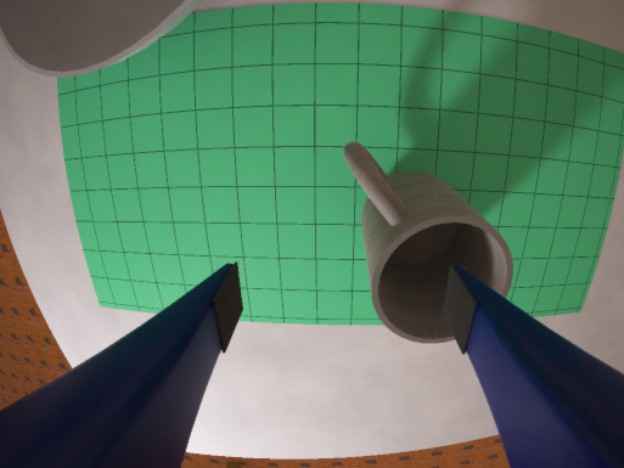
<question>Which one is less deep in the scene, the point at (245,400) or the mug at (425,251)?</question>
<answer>The mug at (425,251).</answer>
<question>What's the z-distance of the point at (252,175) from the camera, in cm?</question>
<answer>21.6 centimeters.</answer>
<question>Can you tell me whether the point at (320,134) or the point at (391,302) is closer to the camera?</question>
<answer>The point at (391,302).</answer>
